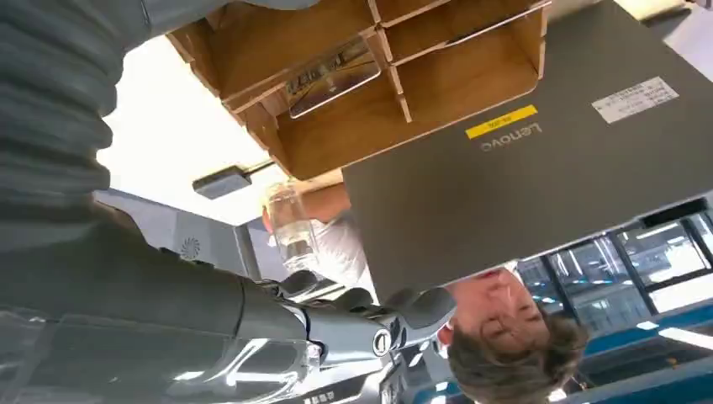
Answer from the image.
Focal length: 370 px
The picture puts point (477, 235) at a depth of 33.6 cm.
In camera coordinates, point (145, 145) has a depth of 41.4 cm.
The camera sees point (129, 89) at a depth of 32.8 cm.
